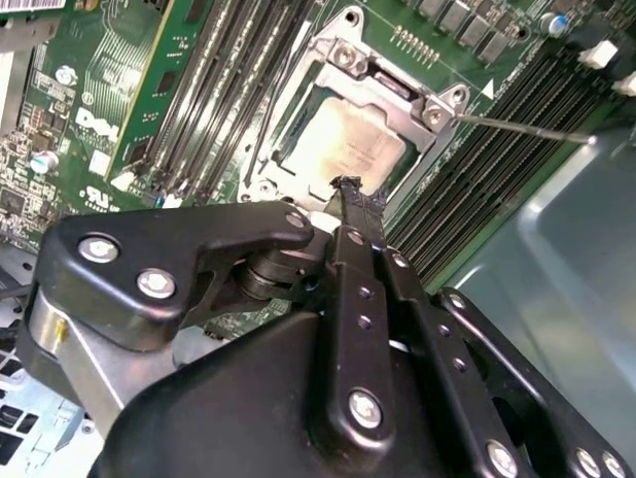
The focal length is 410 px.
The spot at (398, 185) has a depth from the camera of 0.195 m.
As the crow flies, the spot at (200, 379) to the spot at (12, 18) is 0.127 m.
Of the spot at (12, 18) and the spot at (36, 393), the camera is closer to the spot at (12, 18).
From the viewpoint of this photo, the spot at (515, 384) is 0.098 m away.
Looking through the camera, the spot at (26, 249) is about 0.224 m away.
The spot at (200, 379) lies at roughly 0.062 m from the camera.
